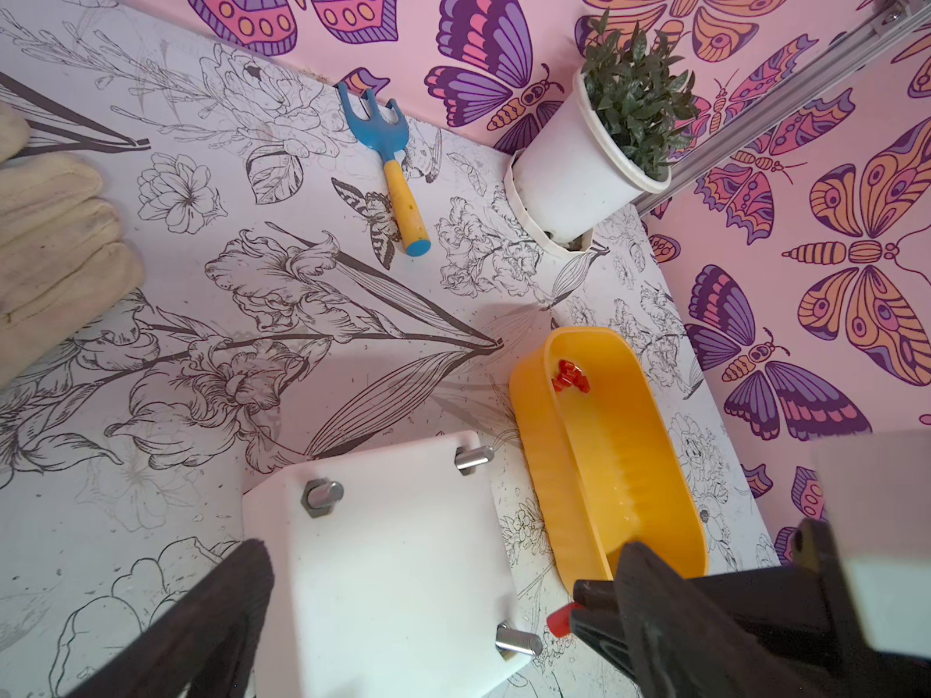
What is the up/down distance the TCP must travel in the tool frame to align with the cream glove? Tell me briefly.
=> Estimate: 0.028 metres up.
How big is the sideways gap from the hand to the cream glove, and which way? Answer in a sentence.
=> That's 0.234 metres left.
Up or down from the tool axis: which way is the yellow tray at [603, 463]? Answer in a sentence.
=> Go down.
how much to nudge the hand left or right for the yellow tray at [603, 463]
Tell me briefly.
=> Best guess: 0.178 metres right.
